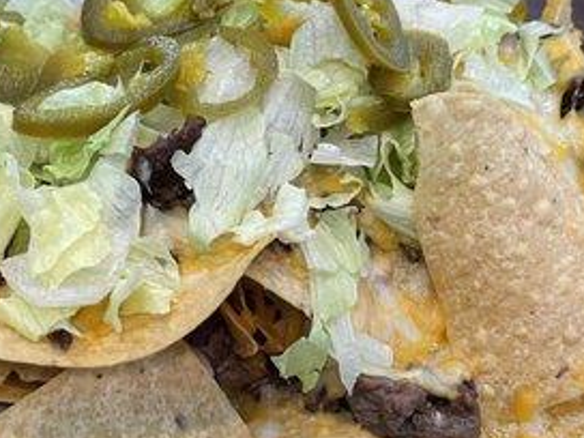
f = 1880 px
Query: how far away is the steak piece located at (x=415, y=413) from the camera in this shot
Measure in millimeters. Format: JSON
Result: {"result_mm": 400}
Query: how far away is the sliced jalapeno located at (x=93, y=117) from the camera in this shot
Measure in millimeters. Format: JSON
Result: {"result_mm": 427}
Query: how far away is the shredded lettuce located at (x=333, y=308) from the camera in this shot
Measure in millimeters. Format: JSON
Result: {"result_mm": 408}
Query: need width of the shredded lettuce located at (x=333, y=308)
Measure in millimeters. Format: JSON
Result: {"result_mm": 20}
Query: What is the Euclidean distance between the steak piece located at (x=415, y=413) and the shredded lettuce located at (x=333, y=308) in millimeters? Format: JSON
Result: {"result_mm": 29}
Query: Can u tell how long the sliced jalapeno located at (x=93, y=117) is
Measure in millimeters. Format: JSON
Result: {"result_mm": 40}
